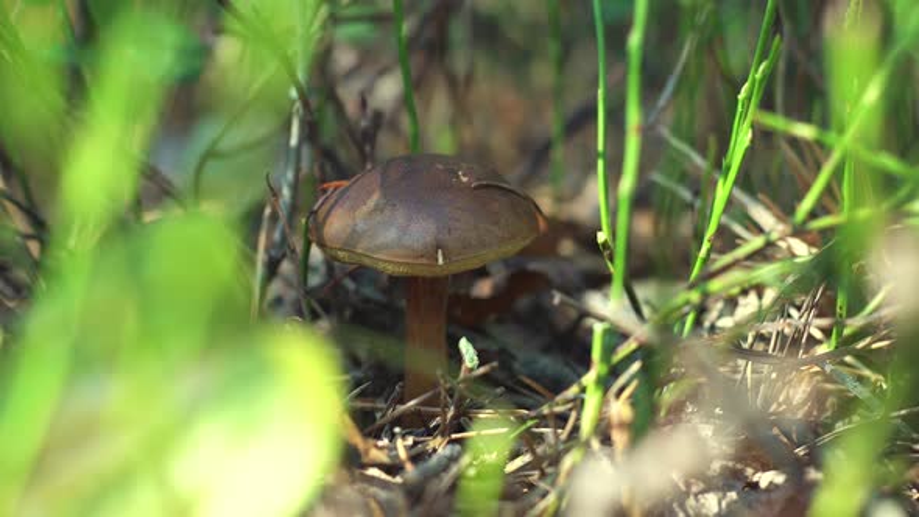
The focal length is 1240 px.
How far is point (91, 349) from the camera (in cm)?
25.3
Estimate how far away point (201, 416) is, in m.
0.252
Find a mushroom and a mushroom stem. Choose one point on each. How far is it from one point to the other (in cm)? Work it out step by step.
Mushroom: at (426, 239), depth ≈ 34.0 cm
Mushroom stem: at (426, 334), depth ≈ 38.9 cm
Gap across the image ≈ 2.9 cm
Depth gap = 38.9 − 34.0 = 4.9 cm
Straight-line distance = √(gap across the image² + depth gap²) = √(2.9² + 4.9²) = 5.7 cm
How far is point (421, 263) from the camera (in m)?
0.341
